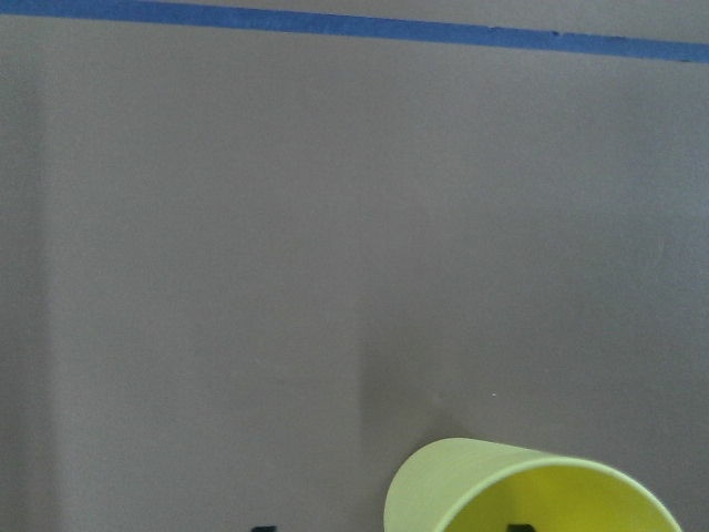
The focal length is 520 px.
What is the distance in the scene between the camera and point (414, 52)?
0.228 m

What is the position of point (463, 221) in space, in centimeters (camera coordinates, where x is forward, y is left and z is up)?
(22.0, -4.6, 2.0)

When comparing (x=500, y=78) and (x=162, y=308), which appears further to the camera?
(x=500, y=78)

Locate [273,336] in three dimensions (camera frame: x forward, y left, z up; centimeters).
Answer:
(20.4, 3.2, -2.7)

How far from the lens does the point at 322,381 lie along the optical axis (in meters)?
0.204

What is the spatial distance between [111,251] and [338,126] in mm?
104

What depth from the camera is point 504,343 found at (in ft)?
0.708

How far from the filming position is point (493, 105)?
22.9 centimetres

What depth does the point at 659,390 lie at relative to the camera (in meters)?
0.222

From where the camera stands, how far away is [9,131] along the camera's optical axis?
0.660 ft

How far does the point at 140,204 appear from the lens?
0.669 feet

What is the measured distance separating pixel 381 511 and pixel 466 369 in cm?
6.5

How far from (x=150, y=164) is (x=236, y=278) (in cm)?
5.8

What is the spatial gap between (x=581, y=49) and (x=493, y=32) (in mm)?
43

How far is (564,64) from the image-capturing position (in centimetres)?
23.6

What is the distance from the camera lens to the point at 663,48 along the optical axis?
24.4cm

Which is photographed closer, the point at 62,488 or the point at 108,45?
the point at 62,488

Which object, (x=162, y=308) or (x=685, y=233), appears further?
(x=685, y=233)

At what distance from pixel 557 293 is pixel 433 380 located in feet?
0.218

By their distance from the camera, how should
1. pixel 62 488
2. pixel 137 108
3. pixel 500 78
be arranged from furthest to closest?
pixel 500 78 → pixel 137 108 → pixel 62 488

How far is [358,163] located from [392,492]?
132 millimetres

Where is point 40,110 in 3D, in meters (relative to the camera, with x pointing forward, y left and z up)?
(0.204, 0.125, 0.063)

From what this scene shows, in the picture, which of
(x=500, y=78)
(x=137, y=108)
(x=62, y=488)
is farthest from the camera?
(x=500, y=78)
